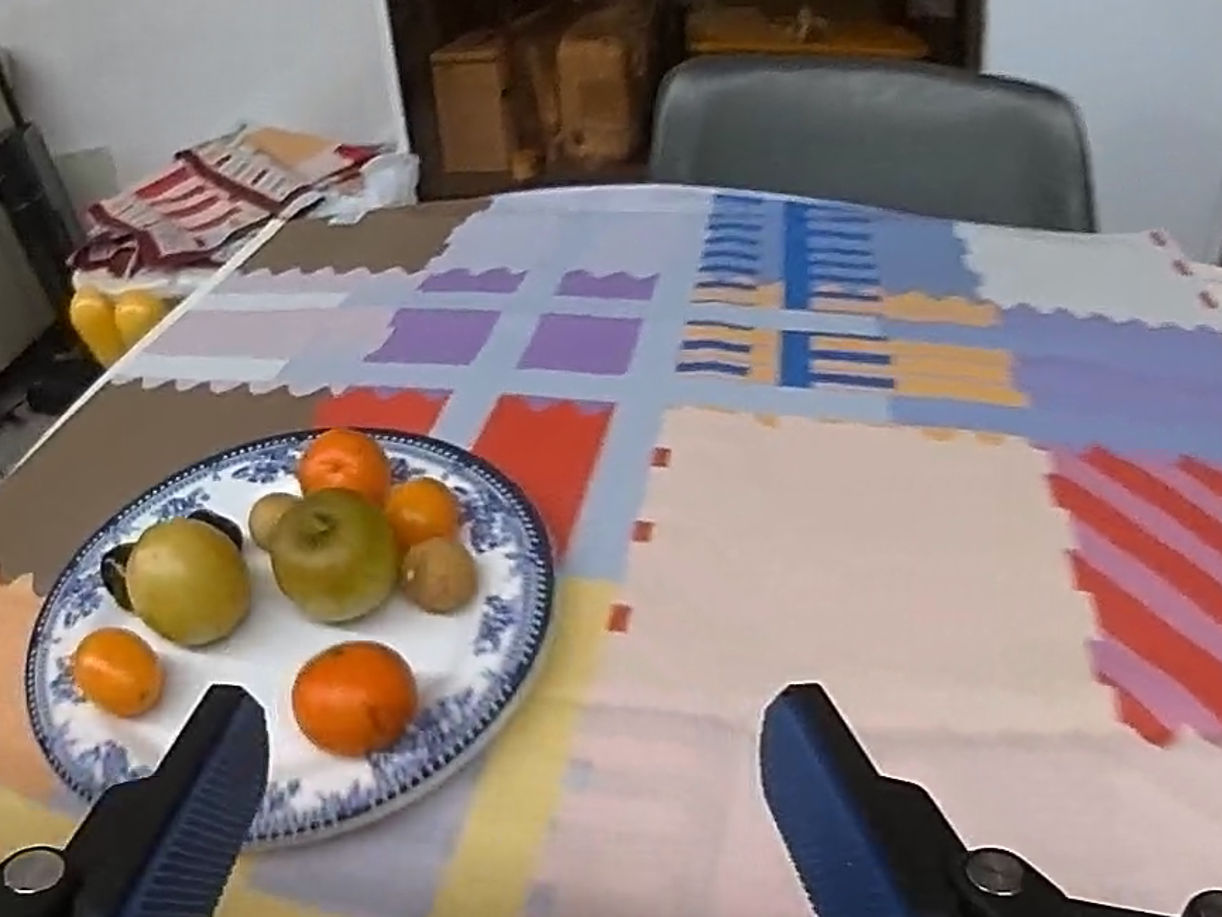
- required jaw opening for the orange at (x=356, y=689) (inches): 1.6
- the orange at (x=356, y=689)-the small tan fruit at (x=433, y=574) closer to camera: orange
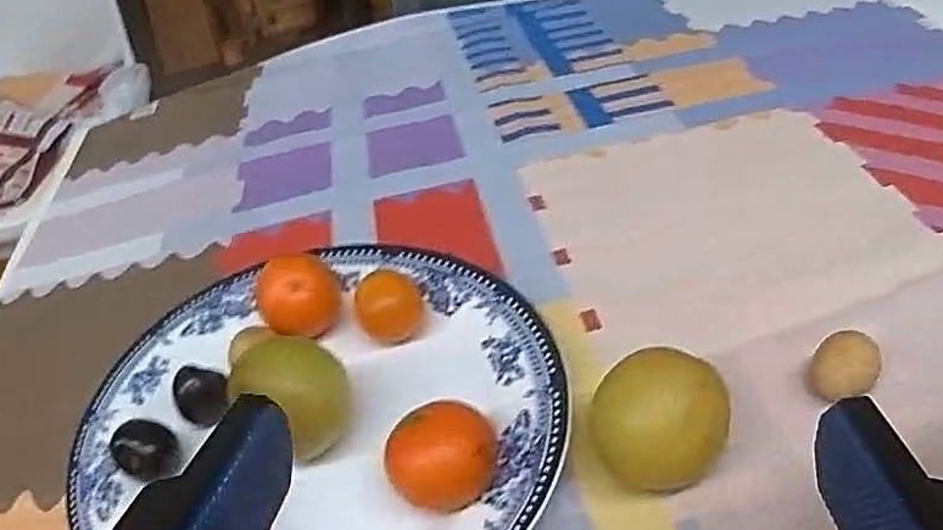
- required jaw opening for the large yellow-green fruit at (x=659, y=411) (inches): 1.8
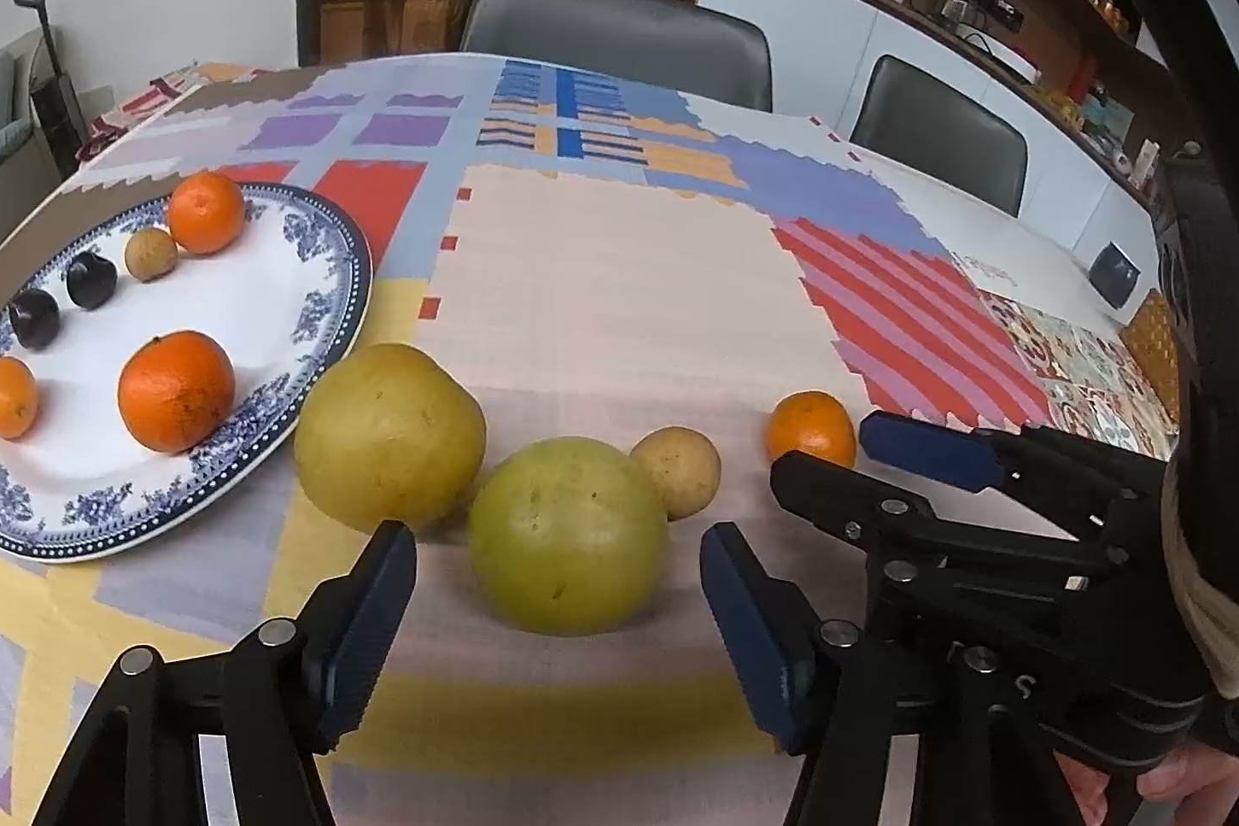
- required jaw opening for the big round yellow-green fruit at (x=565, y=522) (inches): 1.7
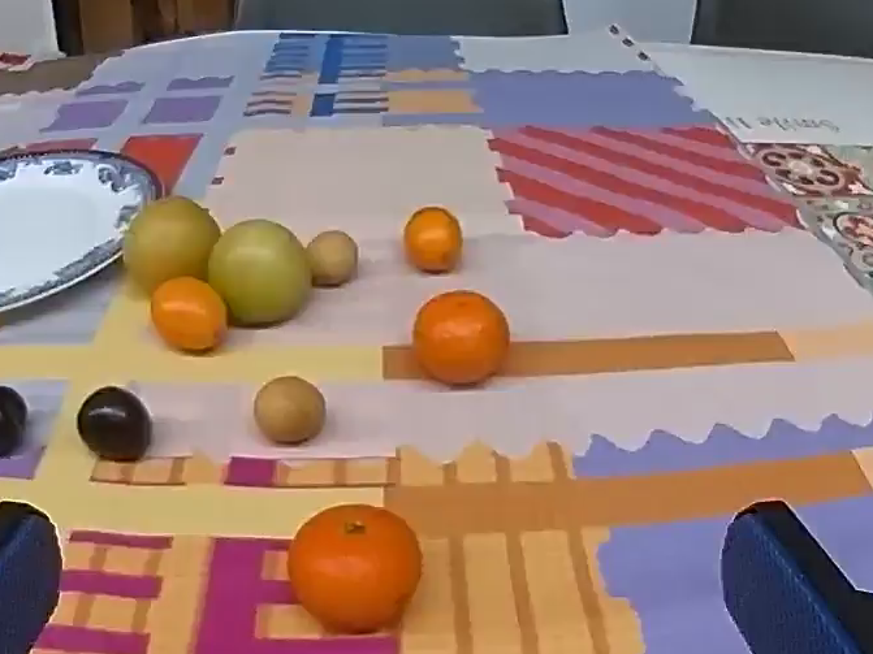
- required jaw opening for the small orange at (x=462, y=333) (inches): 1.6
